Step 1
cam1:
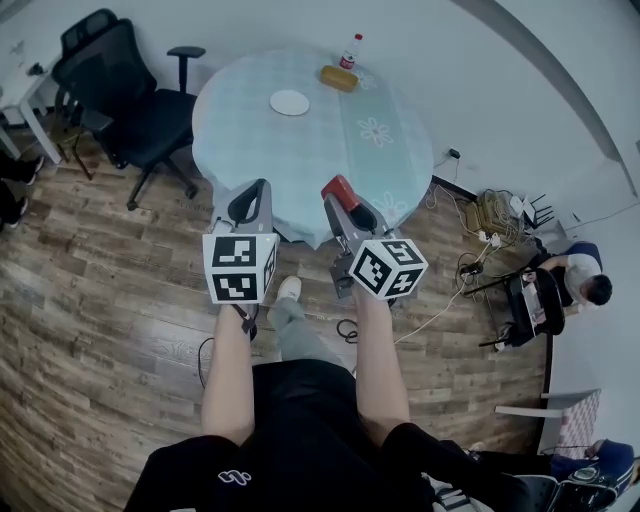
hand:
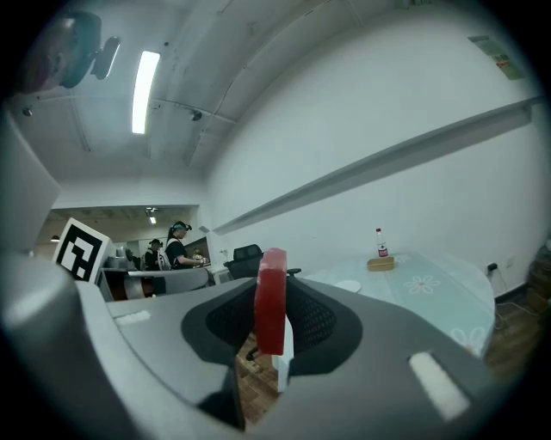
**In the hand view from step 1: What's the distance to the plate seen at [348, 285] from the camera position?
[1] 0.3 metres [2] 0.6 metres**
[2] 0.6 metres

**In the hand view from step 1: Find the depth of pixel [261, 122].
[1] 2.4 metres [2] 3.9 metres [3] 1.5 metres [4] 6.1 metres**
[3] 1.5 metres

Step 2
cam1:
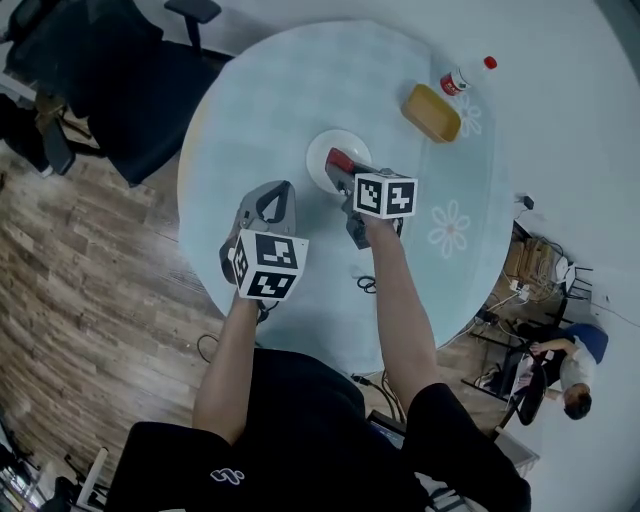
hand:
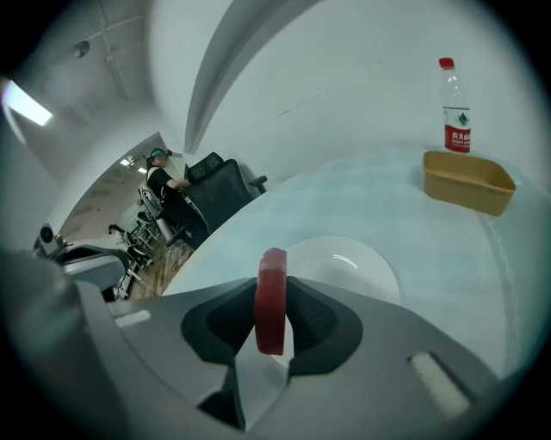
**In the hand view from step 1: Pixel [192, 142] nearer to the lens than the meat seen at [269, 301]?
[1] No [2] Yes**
[1] No

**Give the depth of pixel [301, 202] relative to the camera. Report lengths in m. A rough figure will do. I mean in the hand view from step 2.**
0.3 metres

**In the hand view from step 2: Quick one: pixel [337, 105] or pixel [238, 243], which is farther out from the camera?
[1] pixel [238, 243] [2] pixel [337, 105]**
[2] pixel [337, 105]

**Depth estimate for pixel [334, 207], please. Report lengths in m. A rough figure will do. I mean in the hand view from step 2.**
0.2 metres

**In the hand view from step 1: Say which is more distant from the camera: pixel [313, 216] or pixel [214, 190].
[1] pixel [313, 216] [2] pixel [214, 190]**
[2] pixel [214, 190]

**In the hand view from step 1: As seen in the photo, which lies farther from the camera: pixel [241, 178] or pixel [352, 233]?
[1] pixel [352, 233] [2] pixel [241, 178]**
[2] pixel [241, 178]

